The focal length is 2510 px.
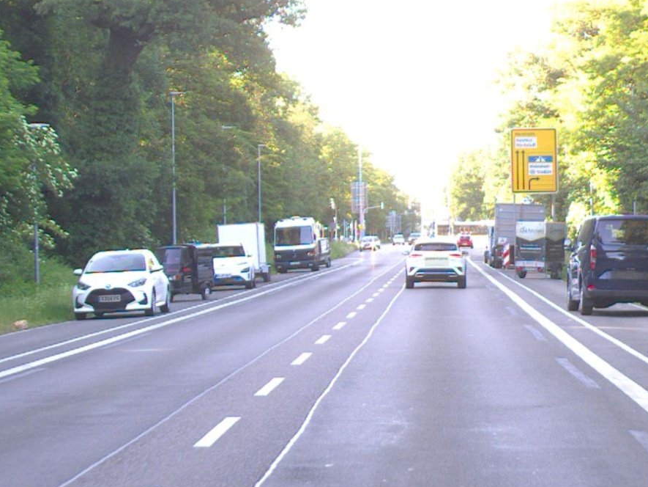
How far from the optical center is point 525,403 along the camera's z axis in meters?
22.6

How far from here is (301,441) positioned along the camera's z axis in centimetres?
1852

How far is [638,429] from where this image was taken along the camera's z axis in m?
19.4

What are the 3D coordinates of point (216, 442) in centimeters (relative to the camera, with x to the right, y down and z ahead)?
(-79, 145, 1851)

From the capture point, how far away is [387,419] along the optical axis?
68.2 ft

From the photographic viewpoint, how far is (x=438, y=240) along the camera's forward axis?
74.4 m

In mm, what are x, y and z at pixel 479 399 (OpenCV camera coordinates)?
(1440, 1429, 23106)

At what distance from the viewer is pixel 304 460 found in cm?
1701

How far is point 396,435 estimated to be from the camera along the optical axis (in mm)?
18985

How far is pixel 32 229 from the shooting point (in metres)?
79.6

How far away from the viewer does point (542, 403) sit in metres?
22.6
